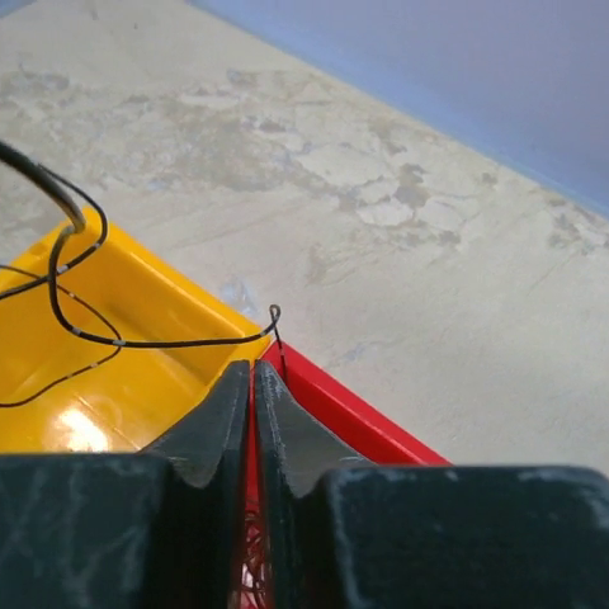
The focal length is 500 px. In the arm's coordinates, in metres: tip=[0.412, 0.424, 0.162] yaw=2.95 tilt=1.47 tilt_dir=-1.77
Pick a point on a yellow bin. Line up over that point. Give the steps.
Yellow bin: pixel (6, 349)
Spot straight below the gripper: (230, 491)
Error right in the picture ≈ -0.117 m
Error up in the picture ≈ 0.055 m
Picture right, in the arm's axes = (cos(yaw), sin(yaw)) = (cos(2.95), sin(2.95)) = (-0.982, 0.190)
Picture up, in the arm's axes = (-sin(yaw), cos(yaw)) = (-0.190, -0.982)
Move = error right × picture right + error up × picture up = -0.117 × (-0.982, 0.190) + 0.055 × (-0.190, -0.982) = (0.104, -0.076) m
Goal = tip + move = (0.412, 0.424) + (0.104, -0.076) = (0.516, 0.348) m
Length of the move = √(0.104² + (-0.076)²) = 0.129 m
Already lined up (within 0.02 m)? 0.129 ≥ 0.02, so no
